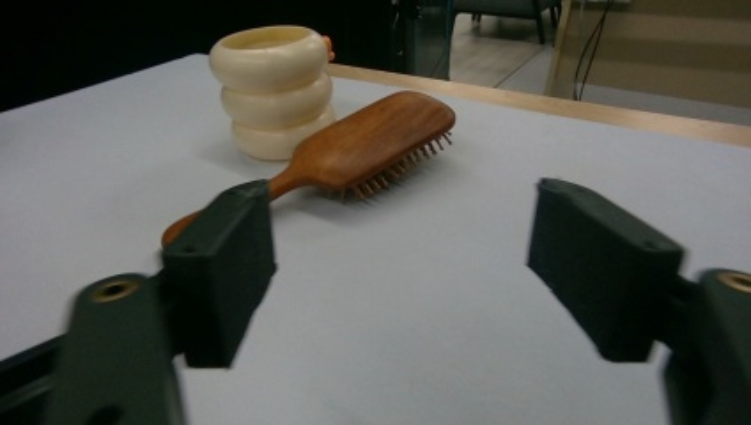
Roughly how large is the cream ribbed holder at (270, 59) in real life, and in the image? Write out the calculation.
Physical span ~ 12.7 cm
Opposite edges: (266, 26), (279, 159)
Apparent span = sqrt((279 - 266)**2 + (159 - 26)**2) = 134 px
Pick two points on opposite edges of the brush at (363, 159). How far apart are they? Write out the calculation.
Physical span ~ 6.6 cm
Opposite edges: (344, 119), (379, 191)
Apparent span = sqrt((379 - 344)**2 + (191 - 119)**2) = 80 px
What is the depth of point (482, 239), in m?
0.26
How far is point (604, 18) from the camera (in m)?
1.28
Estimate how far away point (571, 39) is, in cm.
136.8
